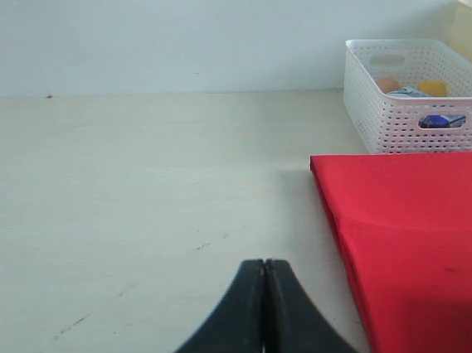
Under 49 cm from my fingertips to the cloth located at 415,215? Yes.
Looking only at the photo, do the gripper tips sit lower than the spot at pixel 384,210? Yes.
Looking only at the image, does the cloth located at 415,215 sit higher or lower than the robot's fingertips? Higher.
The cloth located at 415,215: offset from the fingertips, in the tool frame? Right: 14.5 cm, down: 10.0 cm, forward: 26.1 cm.
